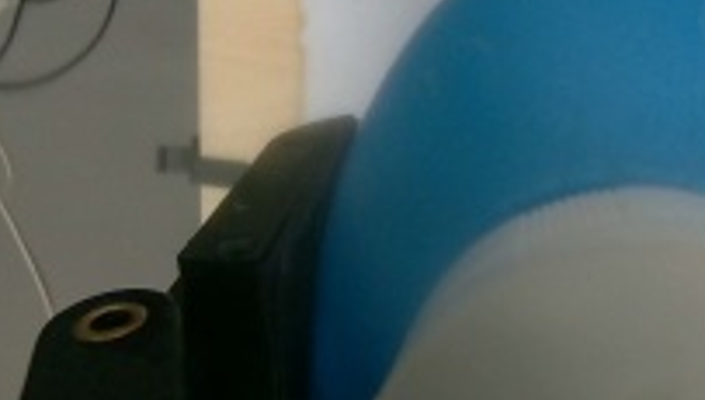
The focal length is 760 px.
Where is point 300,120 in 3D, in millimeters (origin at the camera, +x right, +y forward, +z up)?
(-35, 557, 58)

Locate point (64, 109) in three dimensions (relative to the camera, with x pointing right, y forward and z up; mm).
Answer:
(-484, 1390, 160)

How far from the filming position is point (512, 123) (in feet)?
0.226

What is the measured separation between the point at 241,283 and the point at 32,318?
1523 mm

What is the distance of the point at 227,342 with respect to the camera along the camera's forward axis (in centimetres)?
7.7

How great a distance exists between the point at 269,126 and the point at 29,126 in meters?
0.982

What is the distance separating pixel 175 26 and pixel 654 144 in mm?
1312

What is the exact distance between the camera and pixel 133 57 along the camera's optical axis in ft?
4.384

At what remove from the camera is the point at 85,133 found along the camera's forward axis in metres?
1.389

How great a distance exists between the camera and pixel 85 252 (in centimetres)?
143.2

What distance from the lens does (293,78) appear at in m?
0.553

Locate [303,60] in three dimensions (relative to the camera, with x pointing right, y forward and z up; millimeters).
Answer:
(-33, 545, 99)

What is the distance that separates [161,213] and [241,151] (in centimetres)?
83.8

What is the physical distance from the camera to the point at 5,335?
1.506m

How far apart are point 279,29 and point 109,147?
907 mm

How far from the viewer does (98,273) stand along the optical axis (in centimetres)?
143.1

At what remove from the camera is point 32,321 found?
148.5cm
